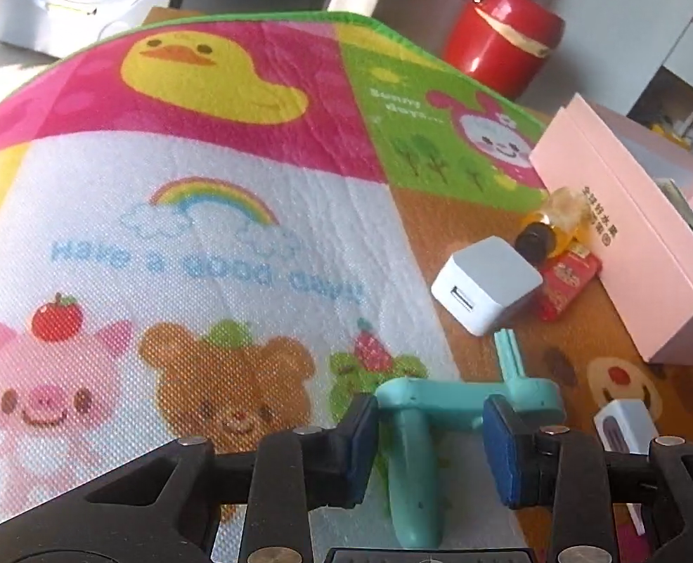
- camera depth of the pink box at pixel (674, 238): 246 millimetres
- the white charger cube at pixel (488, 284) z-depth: 218 millimetres
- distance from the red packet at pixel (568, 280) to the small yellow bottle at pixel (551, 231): 29 millimetres
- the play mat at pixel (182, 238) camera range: 198 millimetres
